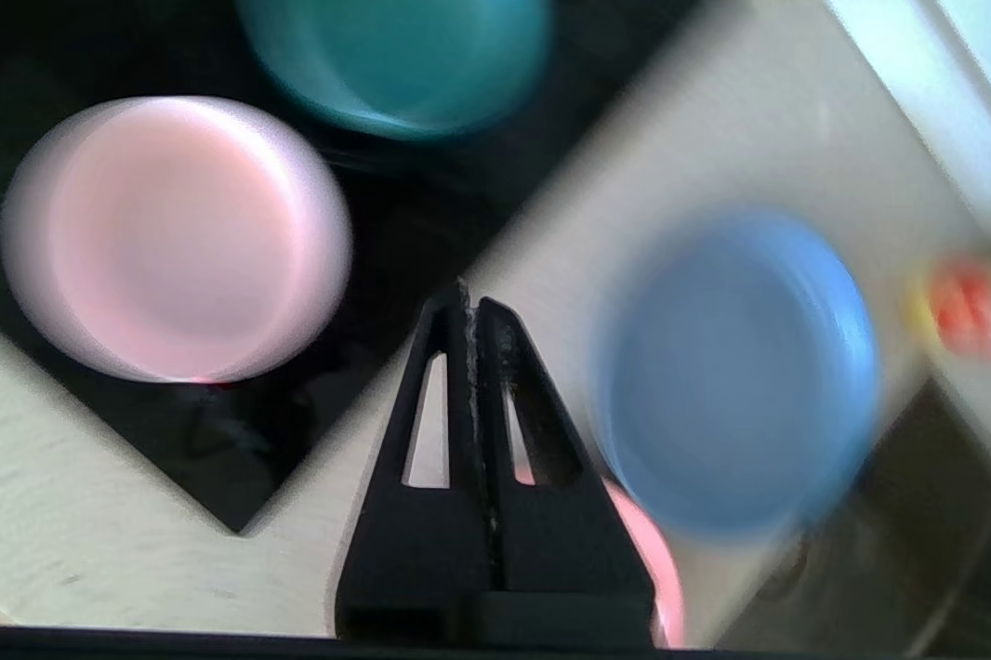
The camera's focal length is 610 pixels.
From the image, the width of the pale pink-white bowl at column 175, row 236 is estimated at 172 millimetres.
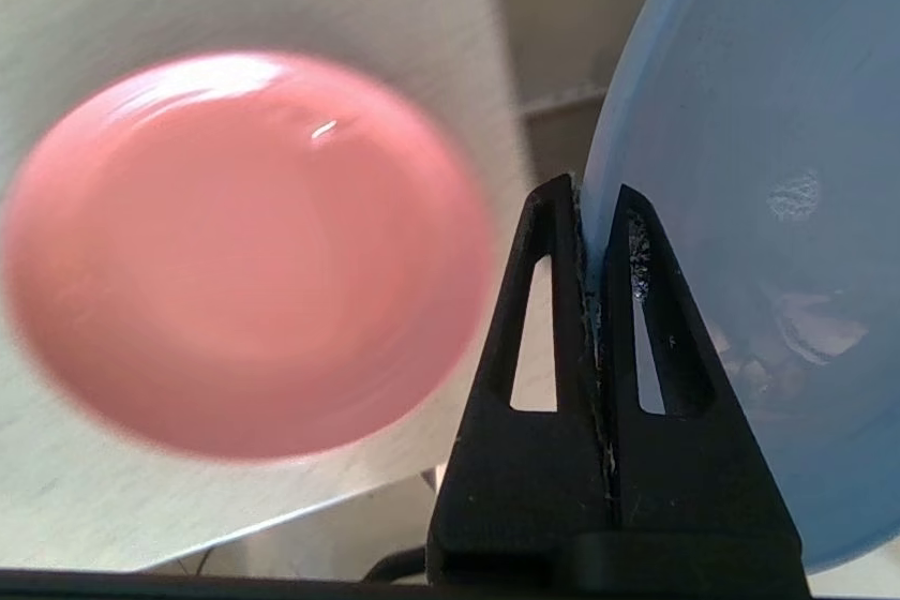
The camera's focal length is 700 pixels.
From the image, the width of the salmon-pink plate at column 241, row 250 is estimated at 201 millimetres.
